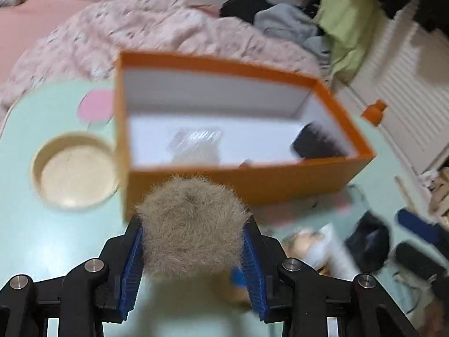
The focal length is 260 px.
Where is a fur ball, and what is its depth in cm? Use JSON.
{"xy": [192, 220], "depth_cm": 9.6}
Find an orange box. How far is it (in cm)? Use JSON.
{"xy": [260, 107], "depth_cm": 29.2}
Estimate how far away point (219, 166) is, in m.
0.14
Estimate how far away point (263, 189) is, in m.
0.18
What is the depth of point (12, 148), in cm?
18.4
